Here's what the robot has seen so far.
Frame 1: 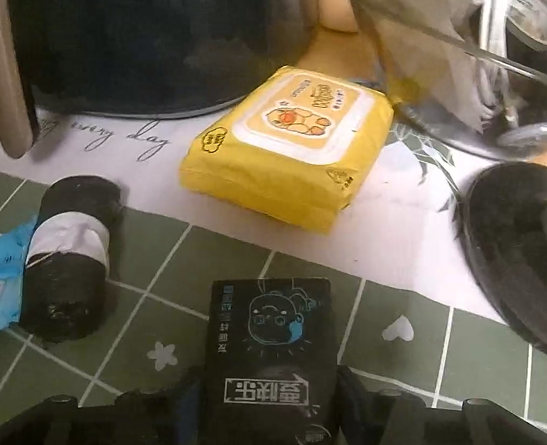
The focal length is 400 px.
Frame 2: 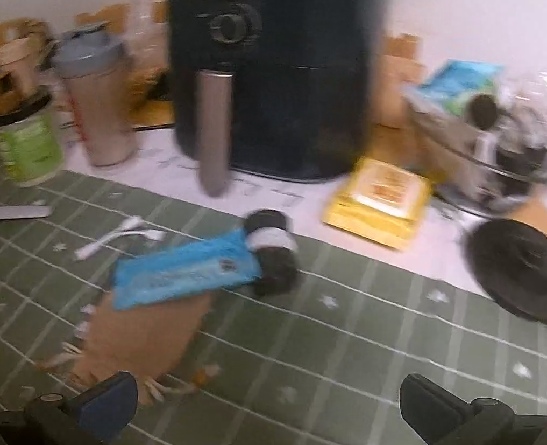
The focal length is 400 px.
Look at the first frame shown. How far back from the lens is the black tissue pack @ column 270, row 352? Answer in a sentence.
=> The range from the camera to the black tissue pack @ column 270, row 352 is 12.2cm.
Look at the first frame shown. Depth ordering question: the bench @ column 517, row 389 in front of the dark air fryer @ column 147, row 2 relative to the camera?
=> yes
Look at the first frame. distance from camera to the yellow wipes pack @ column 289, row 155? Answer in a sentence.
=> Relative to the camera, the yellow wipes pack @ column 289, row 155 sits at a depth of 20.3cm.
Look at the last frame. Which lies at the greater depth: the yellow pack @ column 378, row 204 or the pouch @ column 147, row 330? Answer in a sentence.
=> For the yellow pack @ column 378, row 204 versus the pouch @ column 147, row 330, the deeper object is the yellow pack.
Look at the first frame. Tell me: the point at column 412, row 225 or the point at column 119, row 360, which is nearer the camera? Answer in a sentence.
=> In the depth comparison of the point at column 412, row 225 and the point at column 119, row 360, the closer one is the point at column 119, row 360.
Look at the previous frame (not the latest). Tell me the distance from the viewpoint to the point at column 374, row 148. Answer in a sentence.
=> The image puts the point at column 374, row 148 at a depth of 22.9cm.
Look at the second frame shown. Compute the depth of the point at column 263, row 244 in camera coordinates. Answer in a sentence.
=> The camera is separated from the point at column 263, row 244 by 36.0cm.
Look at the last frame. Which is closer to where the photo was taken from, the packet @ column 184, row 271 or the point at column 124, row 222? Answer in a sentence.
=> From the camera's viewpoint, the closer of the packet @ column 184, row 271 and the point at column 124, row 222 is the packet @ column 184, row 271.
